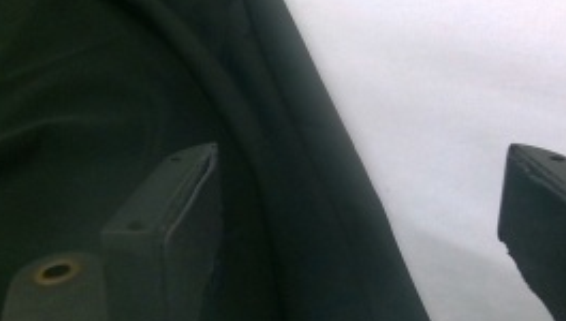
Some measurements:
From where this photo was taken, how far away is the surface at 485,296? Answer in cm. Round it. 12
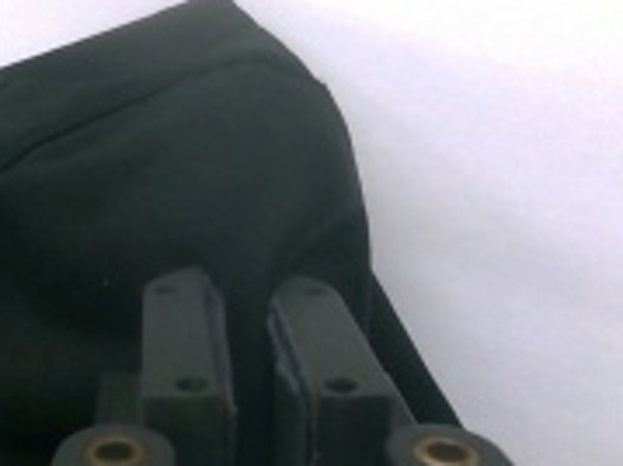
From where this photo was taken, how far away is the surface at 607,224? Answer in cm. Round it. 22
